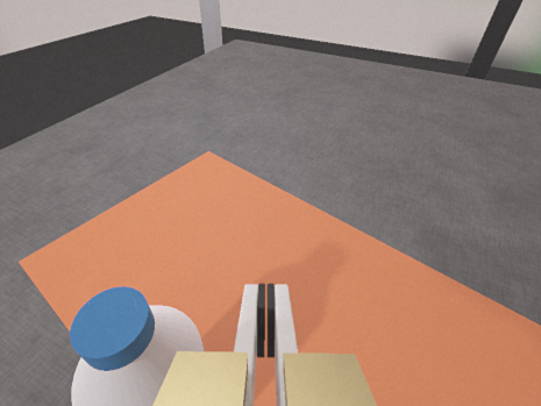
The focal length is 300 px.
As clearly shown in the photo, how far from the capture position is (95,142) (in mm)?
509

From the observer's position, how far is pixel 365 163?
485 mm

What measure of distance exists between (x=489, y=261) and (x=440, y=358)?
0.146 meters

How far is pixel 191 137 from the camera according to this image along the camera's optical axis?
0.527 metres

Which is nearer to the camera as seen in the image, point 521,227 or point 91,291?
point 91,291

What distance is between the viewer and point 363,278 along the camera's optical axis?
331 mm

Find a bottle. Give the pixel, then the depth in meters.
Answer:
(126, 361), 0.124 meters

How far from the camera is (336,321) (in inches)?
11.66

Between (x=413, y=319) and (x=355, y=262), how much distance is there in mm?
77

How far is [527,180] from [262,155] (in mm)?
406

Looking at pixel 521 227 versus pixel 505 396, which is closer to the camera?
pixel 505 396

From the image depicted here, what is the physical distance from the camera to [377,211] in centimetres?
40.7

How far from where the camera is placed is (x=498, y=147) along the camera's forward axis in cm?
53.0

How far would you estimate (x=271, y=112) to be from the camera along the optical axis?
0.605 meters

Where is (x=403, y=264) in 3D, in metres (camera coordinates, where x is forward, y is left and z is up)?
(0.345, -0.147, -0.068)

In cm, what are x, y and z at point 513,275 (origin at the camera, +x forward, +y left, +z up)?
(34.1, -26.5, -7.8)

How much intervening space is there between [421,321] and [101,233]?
36.4 centimetres
